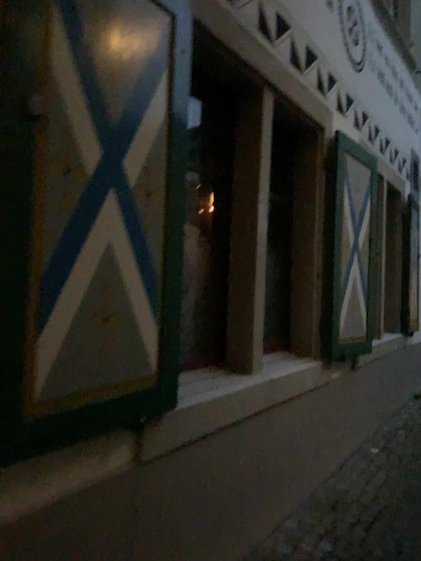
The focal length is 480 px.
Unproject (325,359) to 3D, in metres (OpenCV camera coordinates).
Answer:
(0.77, 0.53, 3.18)

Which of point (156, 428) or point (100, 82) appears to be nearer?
point (100, 82)

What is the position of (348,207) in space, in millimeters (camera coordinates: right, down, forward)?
(971, -514, 3343)

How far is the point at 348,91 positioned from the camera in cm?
367

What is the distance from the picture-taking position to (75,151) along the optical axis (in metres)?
1.33

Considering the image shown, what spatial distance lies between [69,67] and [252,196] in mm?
1326

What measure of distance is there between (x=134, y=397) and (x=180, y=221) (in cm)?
65

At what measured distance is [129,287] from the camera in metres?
1.54

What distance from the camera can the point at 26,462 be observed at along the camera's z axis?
132 centimetres

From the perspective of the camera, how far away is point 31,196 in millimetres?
1203

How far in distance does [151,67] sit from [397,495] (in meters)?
2.87

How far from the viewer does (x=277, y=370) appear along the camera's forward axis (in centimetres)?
268

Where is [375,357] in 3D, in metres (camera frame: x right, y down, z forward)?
(1.51, 0.70, 4.35)

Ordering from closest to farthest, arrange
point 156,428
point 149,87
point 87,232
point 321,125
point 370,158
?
point 87,232, point 149,87, point 156,428, point 321,125, point 370,158

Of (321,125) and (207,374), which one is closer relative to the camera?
(207,374)

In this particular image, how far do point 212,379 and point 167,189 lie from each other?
1018 mm

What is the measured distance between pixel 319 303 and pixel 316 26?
1787 millimetres

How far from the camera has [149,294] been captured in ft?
5.35

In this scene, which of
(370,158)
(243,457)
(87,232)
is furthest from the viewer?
(370,158)

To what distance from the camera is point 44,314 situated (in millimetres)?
1263

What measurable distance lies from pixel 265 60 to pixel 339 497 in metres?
2.58

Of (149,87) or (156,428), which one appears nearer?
(149,87)

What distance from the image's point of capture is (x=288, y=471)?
2723 millimetres
